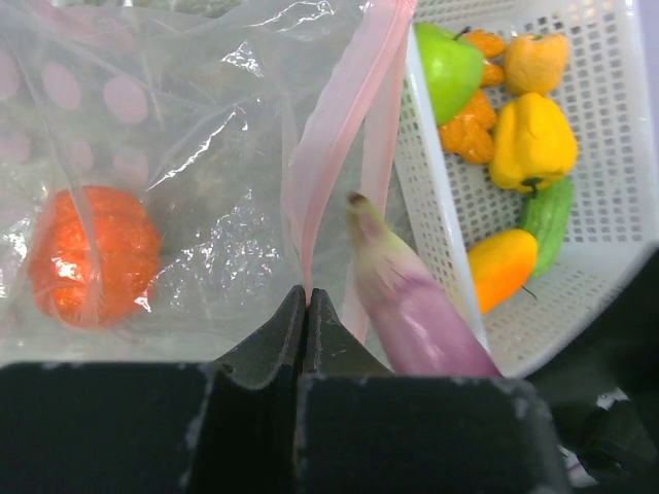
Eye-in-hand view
depth of the spot at pixel x=477, y=317 Answer: 12.1 inches
For this image, determine the depth of the white basket located at x=443, y=237. Answer: 12.5 inches
Quick one: depth of the spot at pixel x=616, y=268? Answer: 17.3 inches
Which of the spot at pixel x=618, y=46 or the spot at pixel x=80, y=69 is the shorter distance from the camera? Answer: the spot at pixel x=80, y=69
Does the spot at pixel x=544, y=199 lie farther from the camera than the spot at pixel x=256, y=447? Answer: yes
Camera distance of the spot at pixel x=583, y=257? Answer: 18.5 inches
How much is the distance from the spot at pixel x=616, y=268 to the white basket located at x=443, y=237? Answer: 10.2 inches
